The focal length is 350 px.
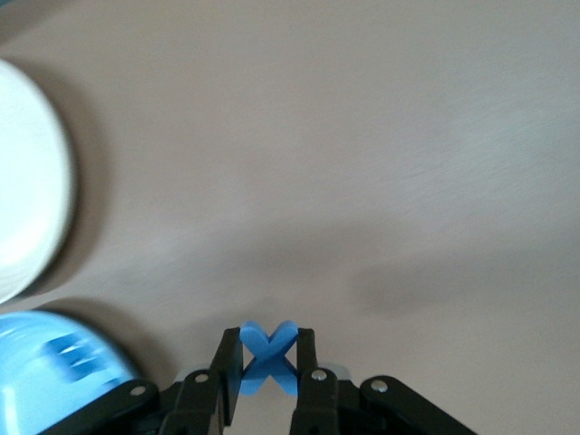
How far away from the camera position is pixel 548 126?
21.3 cm

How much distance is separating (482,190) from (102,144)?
27.4 cm

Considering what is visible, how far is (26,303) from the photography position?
0.936 feet

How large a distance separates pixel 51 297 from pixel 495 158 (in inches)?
13.52

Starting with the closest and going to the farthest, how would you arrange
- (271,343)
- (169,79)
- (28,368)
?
(271,343) → (169,79) → (28,368)

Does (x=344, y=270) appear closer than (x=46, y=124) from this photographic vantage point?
Yes

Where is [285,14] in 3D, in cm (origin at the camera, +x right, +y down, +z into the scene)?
(-0.4, -14.2, 24.1)

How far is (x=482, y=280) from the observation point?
221mm

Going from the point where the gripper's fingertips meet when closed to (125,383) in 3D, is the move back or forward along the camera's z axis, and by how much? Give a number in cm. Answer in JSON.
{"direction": "back", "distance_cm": 5.4}

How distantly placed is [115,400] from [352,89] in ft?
0.70

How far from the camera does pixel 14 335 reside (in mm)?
273

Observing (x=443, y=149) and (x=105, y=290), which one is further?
(x=105, y=290)

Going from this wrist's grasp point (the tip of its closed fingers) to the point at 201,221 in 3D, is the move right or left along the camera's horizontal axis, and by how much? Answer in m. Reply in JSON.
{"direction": "left", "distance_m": 0.055}

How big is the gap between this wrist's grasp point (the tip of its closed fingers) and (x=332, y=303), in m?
0.09

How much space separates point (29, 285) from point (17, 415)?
105 mm

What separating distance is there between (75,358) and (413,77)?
32.2 cm

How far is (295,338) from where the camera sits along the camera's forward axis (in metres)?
0.15

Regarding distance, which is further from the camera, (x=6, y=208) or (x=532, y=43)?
(x=6, y=208)

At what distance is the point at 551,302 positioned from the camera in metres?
0.21

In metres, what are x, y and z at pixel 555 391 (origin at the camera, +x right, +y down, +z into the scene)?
(0.163, 0.106, 0.215)

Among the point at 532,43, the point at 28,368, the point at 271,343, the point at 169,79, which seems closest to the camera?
the point at 271,343

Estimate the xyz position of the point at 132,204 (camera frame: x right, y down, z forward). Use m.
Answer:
(-0.121, -0.011, 0.266)

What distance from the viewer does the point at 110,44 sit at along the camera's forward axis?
0.876 feet

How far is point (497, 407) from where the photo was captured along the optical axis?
0.726 ft

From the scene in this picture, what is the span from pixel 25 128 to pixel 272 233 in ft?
0.72

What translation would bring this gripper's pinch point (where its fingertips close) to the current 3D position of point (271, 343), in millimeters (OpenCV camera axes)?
(2, -8, -19)

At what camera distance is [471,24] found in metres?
0.22
